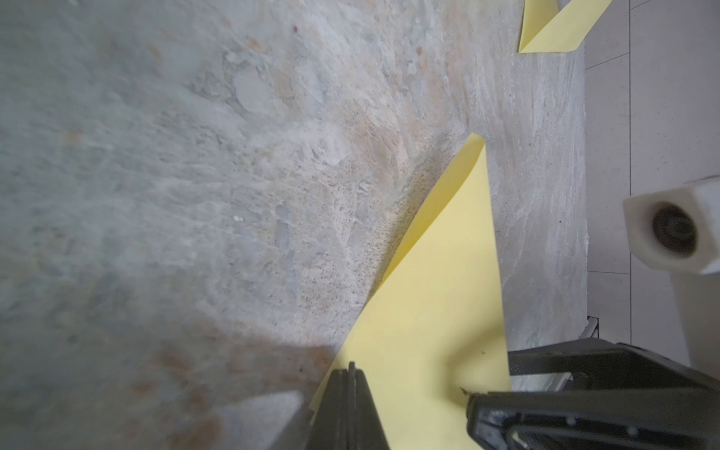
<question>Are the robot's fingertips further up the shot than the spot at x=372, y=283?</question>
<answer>No.</answer>
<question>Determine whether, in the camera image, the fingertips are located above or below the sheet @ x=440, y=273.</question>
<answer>In the camera image, the fingertips are below the sheet @ x=440, y=273.</answer>
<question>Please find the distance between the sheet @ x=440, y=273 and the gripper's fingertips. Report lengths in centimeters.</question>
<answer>About 5.7 centimeters from the sheet @ x=440, y=273.</answer>
